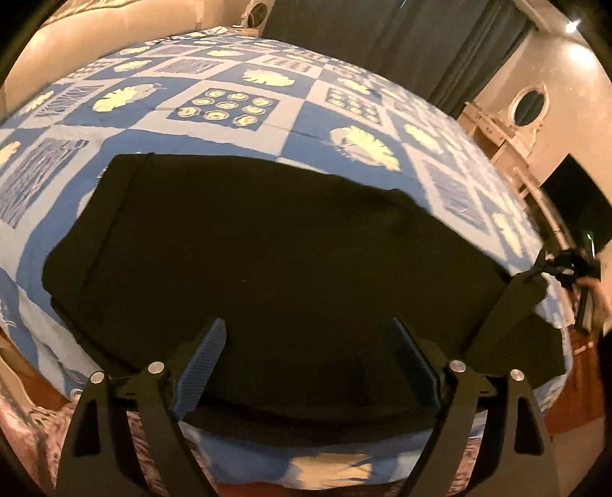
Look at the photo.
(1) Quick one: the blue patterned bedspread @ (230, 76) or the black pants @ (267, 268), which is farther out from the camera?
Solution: The blue patterned bedspread
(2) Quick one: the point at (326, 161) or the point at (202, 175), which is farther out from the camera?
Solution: The point at (326, 161)
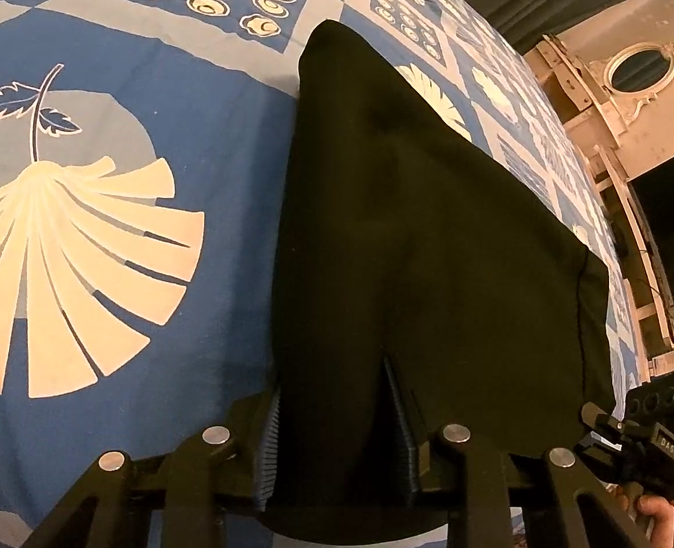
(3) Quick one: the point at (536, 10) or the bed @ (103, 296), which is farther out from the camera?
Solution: The point at (536, 10)
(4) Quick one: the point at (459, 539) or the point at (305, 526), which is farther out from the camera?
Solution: The point at (305, 526)
